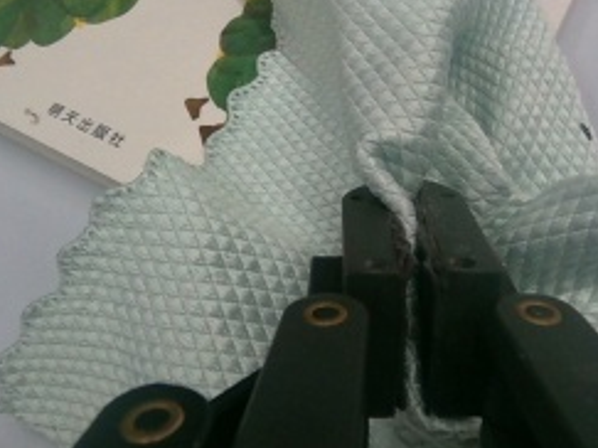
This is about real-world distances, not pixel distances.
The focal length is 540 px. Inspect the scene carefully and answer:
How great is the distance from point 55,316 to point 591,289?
101 millimetres

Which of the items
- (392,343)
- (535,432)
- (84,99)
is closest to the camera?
(535,432)

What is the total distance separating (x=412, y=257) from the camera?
0.279 feet

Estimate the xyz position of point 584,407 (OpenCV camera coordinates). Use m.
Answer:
(0.028, 0.018, 0.051)

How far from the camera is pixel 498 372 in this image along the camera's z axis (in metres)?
0.07

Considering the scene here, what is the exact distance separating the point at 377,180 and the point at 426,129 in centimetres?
1.3

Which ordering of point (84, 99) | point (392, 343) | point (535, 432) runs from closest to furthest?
point (535, 432)
point (392, 343)
point (84, 99)

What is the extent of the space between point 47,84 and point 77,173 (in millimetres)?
25

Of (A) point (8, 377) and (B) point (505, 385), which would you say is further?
(A) point (8, 377)

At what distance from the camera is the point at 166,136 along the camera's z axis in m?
0.13

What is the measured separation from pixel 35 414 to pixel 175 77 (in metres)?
0.09

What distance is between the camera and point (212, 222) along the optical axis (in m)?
0.11

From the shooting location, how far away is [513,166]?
109 mm

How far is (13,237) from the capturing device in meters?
0.15

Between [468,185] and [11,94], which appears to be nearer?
[468,185]

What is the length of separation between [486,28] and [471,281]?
7.3cm

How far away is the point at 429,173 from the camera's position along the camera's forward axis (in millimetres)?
100

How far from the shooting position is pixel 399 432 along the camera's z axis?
84 millimetres

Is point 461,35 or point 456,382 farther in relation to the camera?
point 461,35

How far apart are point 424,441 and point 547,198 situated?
1.88 inches

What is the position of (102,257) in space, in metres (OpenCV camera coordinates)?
(-0.040, 0.007, 0.114)

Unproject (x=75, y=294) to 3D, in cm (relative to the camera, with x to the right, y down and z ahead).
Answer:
(-4.4, 1.4, 11.2)

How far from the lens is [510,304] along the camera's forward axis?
2.74 inches
